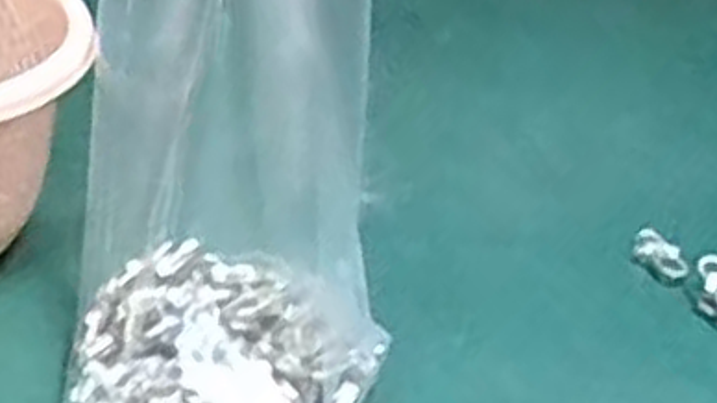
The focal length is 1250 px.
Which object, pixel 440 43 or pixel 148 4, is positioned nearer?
pixel 148 4

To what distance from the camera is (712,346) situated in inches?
18.15

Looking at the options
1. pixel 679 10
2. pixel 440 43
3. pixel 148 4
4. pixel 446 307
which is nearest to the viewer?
pixel 148 4

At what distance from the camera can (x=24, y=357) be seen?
396 mm

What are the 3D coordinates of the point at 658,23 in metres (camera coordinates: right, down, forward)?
(0.171, -0.102, 0.734)

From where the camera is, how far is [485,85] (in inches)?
25.69

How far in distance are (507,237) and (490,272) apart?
0.083ft

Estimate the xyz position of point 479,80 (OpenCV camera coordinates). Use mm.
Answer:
(62, -63, 657)

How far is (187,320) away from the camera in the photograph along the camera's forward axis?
0.39 metres

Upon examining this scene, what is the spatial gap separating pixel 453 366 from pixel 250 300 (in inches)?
3.41

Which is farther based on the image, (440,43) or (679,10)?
(679,10)

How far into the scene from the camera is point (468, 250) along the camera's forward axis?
19.21 inches

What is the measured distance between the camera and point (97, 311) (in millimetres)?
391

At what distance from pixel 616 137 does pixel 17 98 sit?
31.2 centimetres

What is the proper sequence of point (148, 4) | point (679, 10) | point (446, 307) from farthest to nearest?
point (679, 10) → point (446, 307) → point (148, 4)

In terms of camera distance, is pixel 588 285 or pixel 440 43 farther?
pixel 440 43

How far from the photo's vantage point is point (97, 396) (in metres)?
0.36

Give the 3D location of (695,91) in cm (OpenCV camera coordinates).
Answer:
(17.3, -5.7, 66.3)

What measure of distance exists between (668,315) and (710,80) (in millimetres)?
229

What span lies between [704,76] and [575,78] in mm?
68

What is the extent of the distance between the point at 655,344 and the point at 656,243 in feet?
0.18

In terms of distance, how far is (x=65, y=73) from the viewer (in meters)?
0.40

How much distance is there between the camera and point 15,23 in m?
0.46
